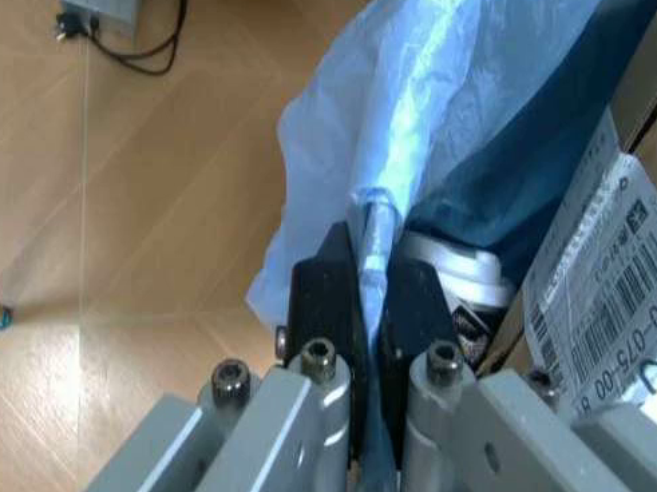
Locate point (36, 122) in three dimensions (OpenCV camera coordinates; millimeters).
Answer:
(-542, -172, 793)

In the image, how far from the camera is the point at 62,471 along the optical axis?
69.3 cm

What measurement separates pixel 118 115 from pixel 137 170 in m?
0.09

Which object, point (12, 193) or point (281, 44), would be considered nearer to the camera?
point (12, 193)

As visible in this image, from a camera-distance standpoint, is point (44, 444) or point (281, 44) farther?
point (281, 44)

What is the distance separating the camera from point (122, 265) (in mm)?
789

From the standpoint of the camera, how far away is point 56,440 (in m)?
0.70

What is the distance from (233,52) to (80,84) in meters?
0.31

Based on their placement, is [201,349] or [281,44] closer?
[201,349]

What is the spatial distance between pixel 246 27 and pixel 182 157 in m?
0.28

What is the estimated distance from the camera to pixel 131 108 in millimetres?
852

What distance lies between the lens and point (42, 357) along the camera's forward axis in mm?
720

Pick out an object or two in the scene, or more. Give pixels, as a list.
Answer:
- barcoded label (624, 280)
- light-blue bag (471, 75)

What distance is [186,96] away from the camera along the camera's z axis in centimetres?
89.1

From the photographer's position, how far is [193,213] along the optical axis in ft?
2.78

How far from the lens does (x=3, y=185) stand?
755 mm

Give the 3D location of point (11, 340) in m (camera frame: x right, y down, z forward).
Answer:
(-0.531, 0.119, 0.712)

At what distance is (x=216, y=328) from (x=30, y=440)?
324 millimetres
